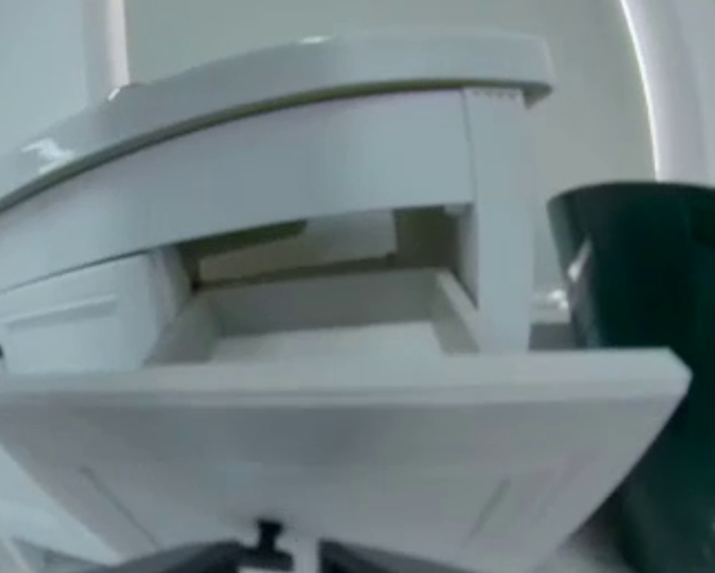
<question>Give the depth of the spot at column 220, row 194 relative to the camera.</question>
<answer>284 mm</answer>
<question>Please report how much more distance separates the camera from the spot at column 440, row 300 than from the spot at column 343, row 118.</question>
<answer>46 mm</answer>
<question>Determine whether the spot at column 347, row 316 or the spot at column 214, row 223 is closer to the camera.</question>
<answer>the spot at column 214, row 223</answer>
